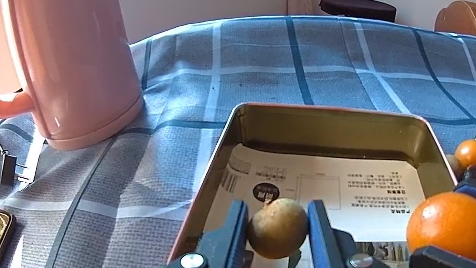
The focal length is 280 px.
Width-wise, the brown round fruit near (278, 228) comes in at 27 millimeters.
